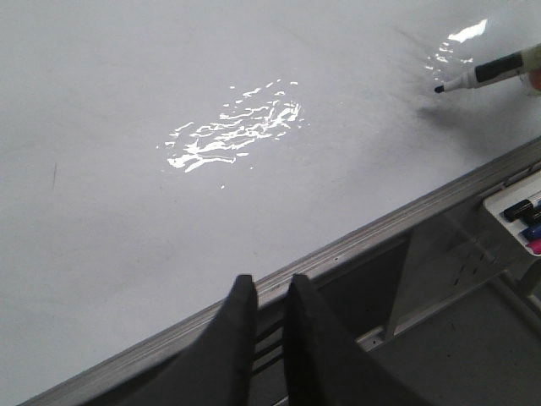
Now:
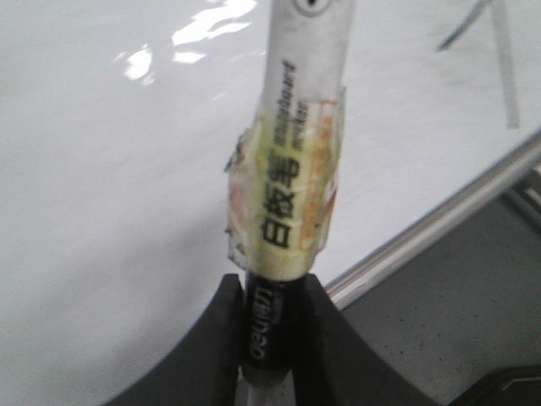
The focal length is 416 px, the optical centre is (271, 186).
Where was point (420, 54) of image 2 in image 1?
[388, 96]
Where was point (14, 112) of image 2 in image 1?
[137, 84]
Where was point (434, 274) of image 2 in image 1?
[437, 374]
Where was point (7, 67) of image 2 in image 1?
[139, 59]
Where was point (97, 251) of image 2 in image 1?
[162, 184]
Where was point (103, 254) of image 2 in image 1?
[165, 187]
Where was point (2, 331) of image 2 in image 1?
[91, 226]
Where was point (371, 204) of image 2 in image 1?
[351, 196]
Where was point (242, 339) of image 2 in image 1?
on the gripper
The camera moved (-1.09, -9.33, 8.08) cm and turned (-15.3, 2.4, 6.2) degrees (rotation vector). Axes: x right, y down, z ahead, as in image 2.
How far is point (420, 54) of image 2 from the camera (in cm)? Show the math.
Same point in image 1: (388, 96)
Lens distortion: small
Without the rotation = (388, 96) rotated by (15.3, -2.4, -6.2) degrees = (363, -42)
Disparity in y = -42 - 54 = -96 px
Pixels from centre = -42 - 186 = -228 px
Depth = (focal length × move down - pixels from centre × move ahead) / disparity = (416 × (-9.33) - (-228) × 8.08) / (-96) = (-3881.28 - (-1842.24)) / (-96) = -2039.04 / (-96) = 21.2 cm
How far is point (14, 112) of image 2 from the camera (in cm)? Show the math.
Same point in image 1: (137, 84)
Lens distortion: small
Without the rotation = (137, 84) rotated by (15.3, -2.4, -6.2) degrees = (84, -29)
Disparity in y = -29 - 112 = -141 px
Pixels from centre = -29 - 186 = -215 px
Depth = (focal length × move down - pixels from centre × move ahead) / disparity = (416 × (-9.33) - (-215) × 8.08) / (-141) = (-3881.28 - (-1737.2)) / (-141) = -2144.08 / (-141) = 15.2 cm
